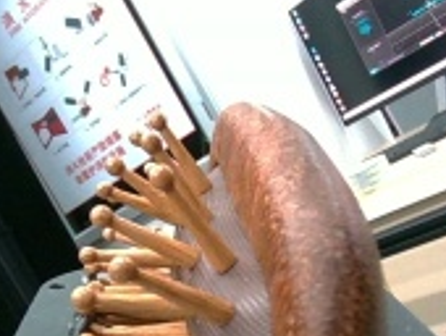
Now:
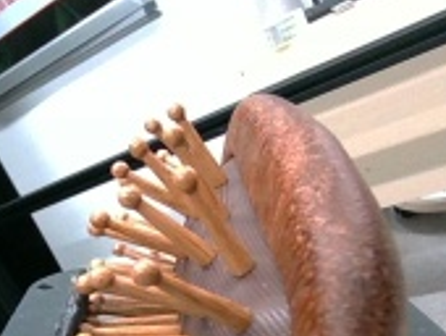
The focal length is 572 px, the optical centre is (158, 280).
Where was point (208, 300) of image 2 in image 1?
moved
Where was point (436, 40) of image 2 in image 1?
out of view
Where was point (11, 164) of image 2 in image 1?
hidden
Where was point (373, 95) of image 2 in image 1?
out of view
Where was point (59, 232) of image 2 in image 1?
out of view
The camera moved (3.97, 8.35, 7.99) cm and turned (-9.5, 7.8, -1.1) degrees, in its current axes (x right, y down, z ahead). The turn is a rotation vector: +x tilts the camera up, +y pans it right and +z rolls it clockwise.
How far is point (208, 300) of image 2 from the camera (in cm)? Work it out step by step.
Same point in image 1: it moved, so can't triangulate
Depth by eye ≈ 9.1 cm
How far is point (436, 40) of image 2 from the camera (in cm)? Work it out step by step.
Same point in image 1: out of view, so can't triangulate
Depth by eye ≈ 79.7 cm
